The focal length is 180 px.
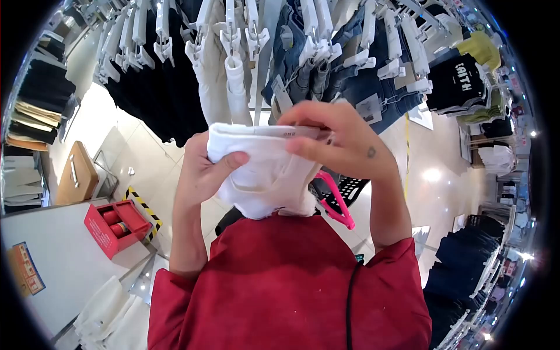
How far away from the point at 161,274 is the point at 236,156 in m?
0.28

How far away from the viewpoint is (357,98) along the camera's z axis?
1.508 feet

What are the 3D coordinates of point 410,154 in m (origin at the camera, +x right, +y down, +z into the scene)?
(1.675, -0.294, 1.638)

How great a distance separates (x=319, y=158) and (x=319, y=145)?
12mm

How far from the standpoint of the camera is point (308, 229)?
41.3cm

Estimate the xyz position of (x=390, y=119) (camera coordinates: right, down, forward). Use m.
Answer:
(0.292, -0.144, 0.343)

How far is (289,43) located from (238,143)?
10.56 inches

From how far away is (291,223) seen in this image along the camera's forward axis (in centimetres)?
44.6

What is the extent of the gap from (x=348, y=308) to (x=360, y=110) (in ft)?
1.59

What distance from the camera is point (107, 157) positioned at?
1271 millimetres

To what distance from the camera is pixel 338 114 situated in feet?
0.48

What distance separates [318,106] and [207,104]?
0.22 m

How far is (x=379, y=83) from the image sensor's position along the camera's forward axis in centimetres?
35.6

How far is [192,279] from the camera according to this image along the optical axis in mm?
258

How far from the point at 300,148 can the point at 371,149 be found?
0.238 feet

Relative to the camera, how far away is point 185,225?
0.23 meters

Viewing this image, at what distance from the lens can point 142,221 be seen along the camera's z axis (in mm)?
1217

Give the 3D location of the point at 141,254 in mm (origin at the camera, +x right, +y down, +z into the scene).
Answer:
(-1161, 685, 1205)
